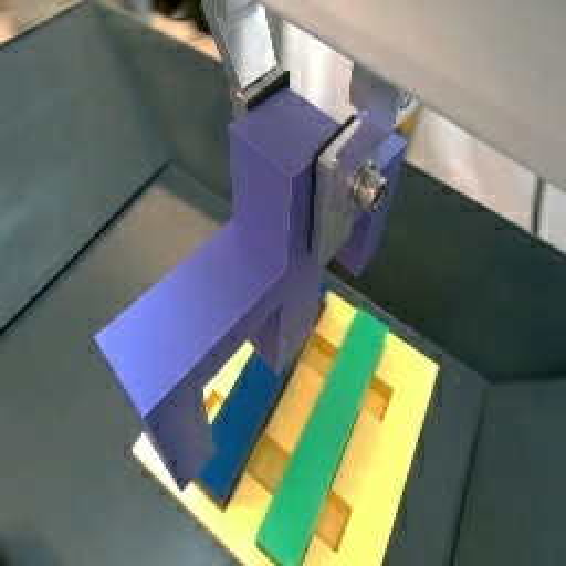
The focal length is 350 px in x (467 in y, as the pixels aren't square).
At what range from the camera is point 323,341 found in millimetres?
389

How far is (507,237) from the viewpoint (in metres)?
0.350

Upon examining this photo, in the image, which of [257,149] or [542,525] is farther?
[542,525]

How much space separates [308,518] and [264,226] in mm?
223

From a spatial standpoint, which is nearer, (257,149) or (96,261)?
(257,149)

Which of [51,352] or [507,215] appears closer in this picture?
[51,352]

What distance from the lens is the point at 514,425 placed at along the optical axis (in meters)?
0.374

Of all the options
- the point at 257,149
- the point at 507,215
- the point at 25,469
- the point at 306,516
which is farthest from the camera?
the point at 507,215

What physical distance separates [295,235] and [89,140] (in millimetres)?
476

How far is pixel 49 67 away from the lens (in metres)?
0.457

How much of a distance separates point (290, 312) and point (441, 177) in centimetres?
43.3

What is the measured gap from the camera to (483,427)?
15.63 inches

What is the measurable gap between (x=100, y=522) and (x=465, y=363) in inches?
17.32

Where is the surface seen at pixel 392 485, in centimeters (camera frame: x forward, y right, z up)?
(32.1, 10.8, -14.2)

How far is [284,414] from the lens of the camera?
346mm

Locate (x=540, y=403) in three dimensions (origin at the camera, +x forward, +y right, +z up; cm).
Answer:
(36.9, 28.5, -9.8)

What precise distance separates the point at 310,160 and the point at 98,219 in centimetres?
46.9

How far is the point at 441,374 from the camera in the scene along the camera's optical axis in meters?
0.433

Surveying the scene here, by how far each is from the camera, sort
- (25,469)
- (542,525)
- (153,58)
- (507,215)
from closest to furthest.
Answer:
(542,525) < (25,469) < (507,215) < (153,58)

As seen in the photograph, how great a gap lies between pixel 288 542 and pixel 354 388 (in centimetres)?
12.0

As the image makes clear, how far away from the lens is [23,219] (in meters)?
0.434

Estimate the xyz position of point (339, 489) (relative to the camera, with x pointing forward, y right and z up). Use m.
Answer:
(0.317, 0.058, -0.144)

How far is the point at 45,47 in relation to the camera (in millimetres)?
455
